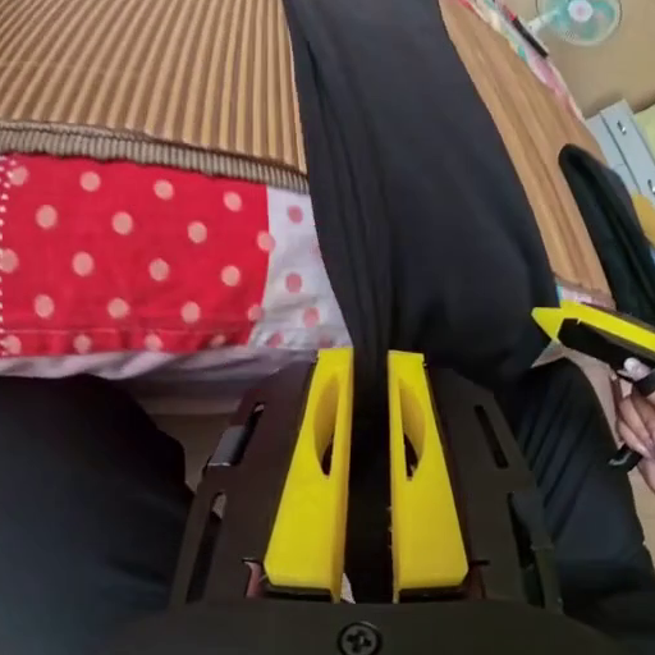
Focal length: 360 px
range offset the surface at x=256, y=328 behind the surface at x=436, y=516: 10.0 cm
depth at the surface at x=71, y=214: 11.3 cm
line length the surface at x=123, y=233 to the surface at x=256, y=328: 7.1 cm
